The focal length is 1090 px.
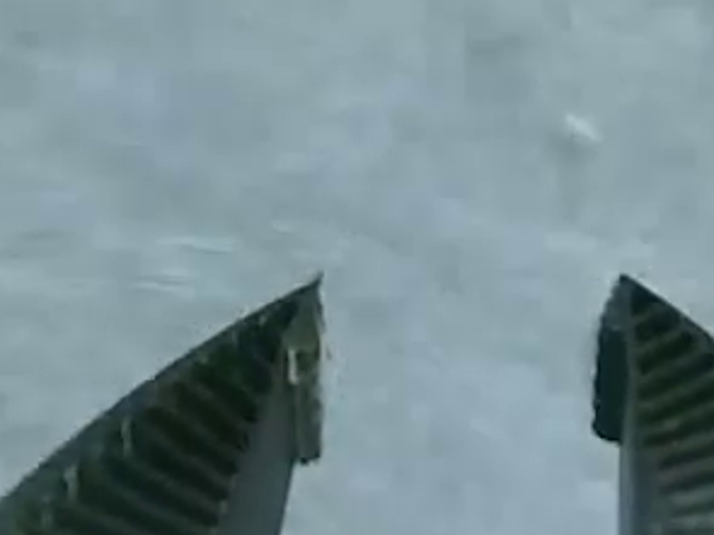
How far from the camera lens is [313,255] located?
0.22m

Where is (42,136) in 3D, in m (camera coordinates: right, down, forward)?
(-0.067, -0.028, 0.234)

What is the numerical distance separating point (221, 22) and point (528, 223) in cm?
7.4

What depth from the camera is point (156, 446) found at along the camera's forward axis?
0.334ft

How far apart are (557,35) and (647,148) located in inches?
1.07

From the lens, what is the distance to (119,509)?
94 mm

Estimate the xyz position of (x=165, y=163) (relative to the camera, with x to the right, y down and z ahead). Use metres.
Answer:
(-0.040, -0.022, 0.228)

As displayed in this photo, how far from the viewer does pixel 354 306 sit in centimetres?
22.4

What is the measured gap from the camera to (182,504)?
0.10 metres

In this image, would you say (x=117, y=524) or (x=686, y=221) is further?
(x=686, y=221)

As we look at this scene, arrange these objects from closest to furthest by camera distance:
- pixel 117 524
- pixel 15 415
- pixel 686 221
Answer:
pixel 117 524
pixel 686 221
pixel 15 415

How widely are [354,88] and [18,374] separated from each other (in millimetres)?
100

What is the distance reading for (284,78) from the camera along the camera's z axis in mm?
218

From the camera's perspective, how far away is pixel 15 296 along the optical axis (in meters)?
0.24

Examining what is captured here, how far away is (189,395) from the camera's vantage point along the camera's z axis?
0.357 ft

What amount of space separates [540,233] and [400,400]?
45 millimetres

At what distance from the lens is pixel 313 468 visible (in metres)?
0.23

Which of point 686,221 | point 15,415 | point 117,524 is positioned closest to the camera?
point 117,524

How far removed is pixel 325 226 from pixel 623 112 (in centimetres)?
6.3

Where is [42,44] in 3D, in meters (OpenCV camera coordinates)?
(-0.067, -0.047, 0.230)

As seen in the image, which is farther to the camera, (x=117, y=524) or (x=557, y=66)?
(x=557, y=66)
